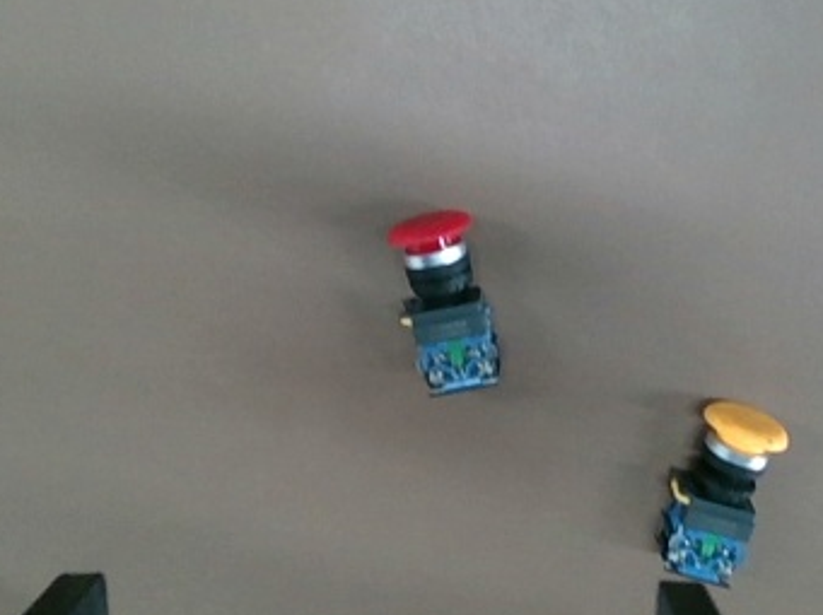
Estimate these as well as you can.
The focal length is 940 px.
From the camera's view, which of the two is not the leftmost: the yellow button seen at column 727, row 493 or the red button seen at column 440, row 300?

The yellow button

If you edit the photo so the red button seen at column 440, row 300 and the yellow button seen at column 727, row 493 trade places, would the yellow button seen at column 727, row 493 then be on the right or left of the red button seen at column 440, row 300?

Left

If the photo is cropped starting at the lower edge, would the yellow button seen at column 727, row 493 be removed before the red button seen at column 440, row 300?

Yes

